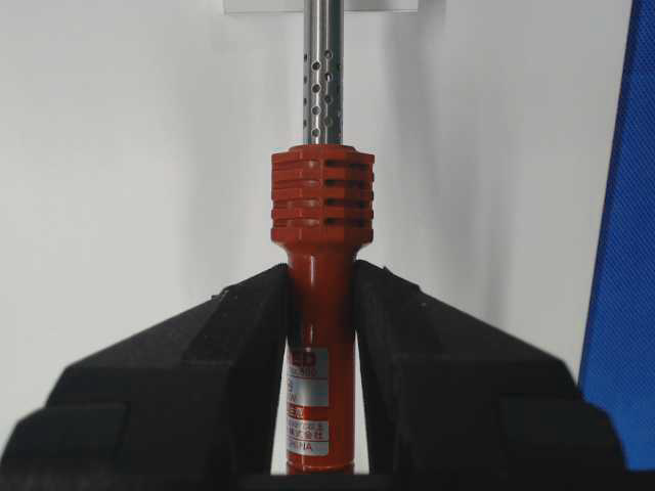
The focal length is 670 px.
- What's the spatial distance between the spot at (88, 130) and the spot at (189, 233) (mm)? Answer in JSON.
- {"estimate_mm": 45}
- Straight-line distance, the spot at (556, 414) to the spot at (511, 49) (mm)? Answer in JSON.
- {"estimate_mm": 164}
- Of the spot at (511, 49) and the spot at (556, 414), which has the smaller depth? Answer in JSON.
- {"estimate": "spot at (556, 414)"}
- I'd like the distance from the camera to the spot at (253, 110). In mm, please. Answer in JSON.
- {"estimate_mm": 211}
- How far is the spot at (383, 37) from where the picture was taken (mm)? Answer in JSON.
- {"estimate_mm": 207}
- Let me check the distance from the spot at (496, 42) to the spot at (383, 37). In mm, please. Answer in JSON.
- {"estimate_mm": 37}
- Give the depth of the spot at (189, 233) relative to the camera. In mm, please. Answer in JSON.
- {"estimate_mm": 223}
